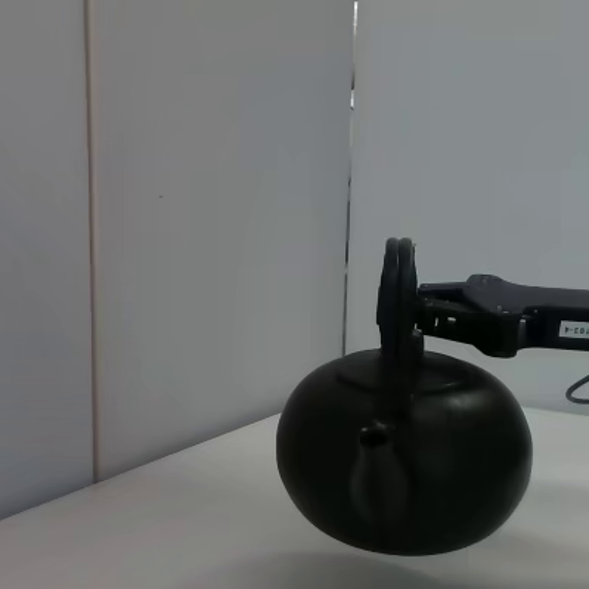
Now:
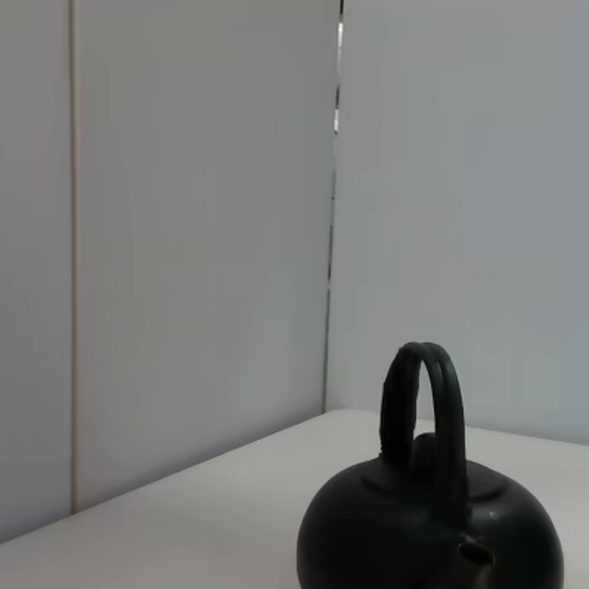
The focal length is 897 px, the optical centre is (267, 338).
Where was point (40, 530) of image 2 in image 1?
[62, 498]
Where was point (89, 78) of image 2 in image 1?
[108, 60]
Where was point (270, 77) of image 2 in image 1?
[287, 59]
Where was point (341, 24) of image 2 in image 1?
[356, 2]
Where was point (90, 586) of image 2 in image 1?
[109, 549]
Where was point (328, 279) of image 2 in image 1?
[345, 260]
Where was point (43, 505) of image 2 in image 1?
[65, 474]
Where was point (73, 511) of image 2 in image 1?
[95, 481]
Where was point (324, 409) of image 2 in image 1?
hidden
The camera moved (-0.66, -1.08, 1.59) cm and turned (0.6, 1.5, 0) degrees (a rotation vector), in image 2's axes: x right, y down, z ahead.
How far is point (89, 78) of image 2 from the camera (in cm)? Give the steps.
In image 1: (108, 60)
Lens distortion: small
Corrected for the turn = (108, 60) rotated by (-0.6, -1.5, 0) degrees = (84, 69)
Parallax in y = 69 - 78 = -9 px, too small to triangulate
Depth: about 62.6 cm
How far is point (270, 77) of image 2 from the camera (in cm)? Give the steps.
In image 1: (287, 59)
Lens distortion: small
Corrected for the turn = (287, 59) rotated by (-0.6, -1.5, 0) degrees = (263, 69)
Parallax in y = 69 - 77 = -8 px, too small to triangulate
Depth: about 83.3 cm
